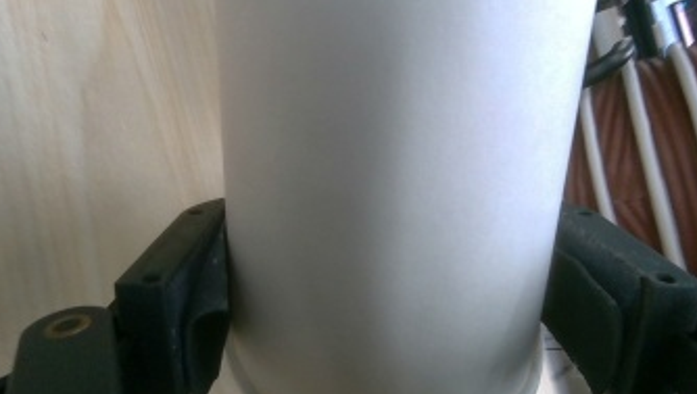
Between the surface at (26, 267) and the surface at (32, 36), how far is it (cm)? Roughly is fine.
7 cm

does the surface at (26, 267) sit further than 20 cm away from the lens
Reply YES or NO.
NO

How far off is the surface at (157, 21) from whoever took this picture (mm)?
163 mm

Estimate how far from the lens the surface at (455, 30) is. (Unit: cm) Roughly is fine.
5 cm

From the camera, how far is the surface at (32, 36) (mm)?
126 mm

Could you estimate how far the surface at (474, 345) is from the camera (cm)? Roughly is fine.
6 cm

